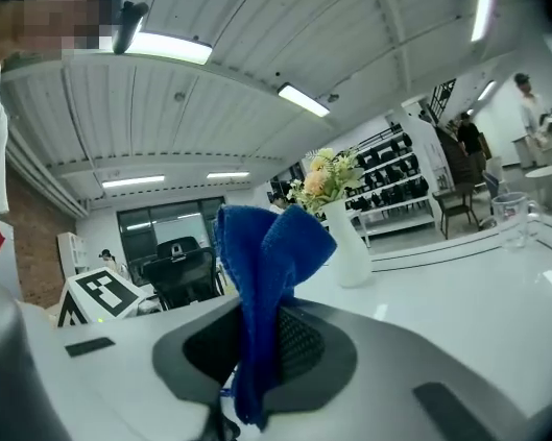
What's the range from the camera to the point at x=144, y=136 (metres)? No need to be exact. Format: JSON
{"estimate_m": 1.8}

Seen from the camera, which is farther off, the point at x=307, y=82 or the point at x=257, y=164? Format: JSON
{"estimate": "point at x=257, y=164"}

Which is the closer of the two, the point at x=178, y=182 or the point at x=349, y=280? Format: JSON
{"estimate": "point at x=349, y=280"}

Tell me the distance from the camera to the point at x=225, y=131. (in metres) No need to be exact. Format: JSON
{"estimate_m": 2.5}

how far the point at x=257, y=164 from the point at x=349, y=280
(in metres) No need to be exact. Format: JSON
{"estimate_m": 4.1}

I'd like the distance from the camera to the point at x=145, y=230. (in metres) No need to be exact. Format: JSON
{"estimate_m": 3.5}

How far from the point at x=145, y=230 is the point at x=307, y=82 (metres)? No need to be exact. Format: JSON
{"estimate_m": 4.9}

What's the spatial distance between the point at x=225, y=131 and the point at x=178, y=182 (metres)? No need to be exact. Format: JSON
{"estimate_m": 2.2}

